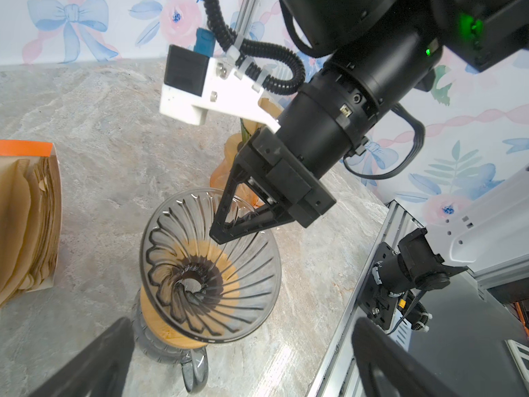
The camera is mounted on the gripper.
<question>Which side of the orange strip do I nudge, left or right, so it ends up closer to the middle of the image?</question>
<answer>left</answer>
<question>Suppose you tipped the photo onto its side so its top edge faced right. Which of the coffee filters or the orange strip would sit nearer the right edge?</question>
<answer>the orange strip</answer>
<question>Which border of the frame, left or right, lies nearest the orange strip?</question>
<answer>left</answer>
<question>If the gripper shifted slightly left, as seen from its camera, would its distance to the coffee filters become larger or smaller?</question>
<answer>smaller</answer>
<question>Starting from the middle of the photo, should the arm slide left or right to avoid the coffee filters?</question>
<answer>right</answer>
